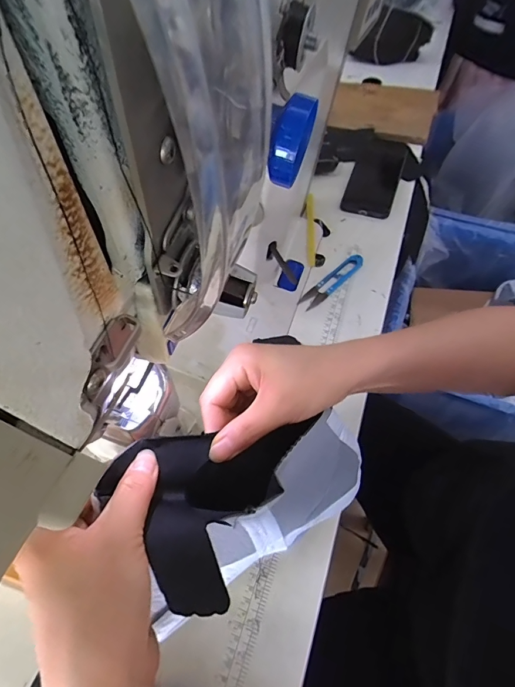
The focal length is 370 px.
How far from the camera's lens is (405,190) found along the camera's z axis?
1.954 feet

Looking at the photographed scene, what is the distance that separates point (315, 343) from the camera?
18.95 inches

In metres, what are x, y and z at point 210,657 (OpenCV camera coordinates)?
(-0.042, 0.280, 0.333)

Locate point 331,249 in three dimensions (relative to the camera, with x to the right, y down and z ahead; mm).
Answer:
(109, -139, 553)

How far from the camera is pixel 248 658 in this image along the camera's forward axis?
12.95 inches

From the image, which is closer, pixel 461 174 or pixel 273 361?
pixel 273 361

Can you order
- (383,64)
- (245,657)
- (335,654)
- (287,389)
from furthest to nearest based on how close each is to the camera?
(383,64) → (335,654) → (245,657) → (287,389)

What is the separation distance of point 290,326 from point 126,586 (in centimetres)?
35.9

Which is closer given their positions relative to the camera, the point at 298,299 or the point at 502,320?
the point at 502,320

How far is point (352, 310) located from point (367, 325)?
0.028m

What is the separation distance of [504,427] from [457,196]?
704 mm

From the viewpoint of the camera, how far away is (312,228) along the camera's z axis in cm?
57.3

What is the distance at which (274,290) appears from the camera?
20.29 inches

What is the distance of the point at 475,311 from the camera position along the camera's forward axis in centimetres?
34.8

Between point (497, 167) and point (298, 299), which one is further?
point (497, 167)

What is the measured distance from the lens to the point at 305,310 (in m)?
0.508

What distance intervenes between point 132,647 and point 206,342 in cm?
33.5

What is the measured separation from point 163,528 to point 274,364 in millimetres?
121

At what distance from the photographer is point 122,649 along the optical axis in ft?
0.530

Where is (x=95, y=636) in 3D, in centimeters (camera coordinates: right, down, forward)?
(-6.9, 12.5, 16.0)

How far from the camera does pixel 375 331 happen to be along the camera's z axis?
489 millimetres

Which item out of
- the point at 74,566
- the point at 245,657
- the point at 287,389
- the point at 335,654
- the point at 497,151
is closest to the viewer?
the point at 74,566

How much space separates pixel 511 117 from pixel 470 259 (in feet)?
1.103
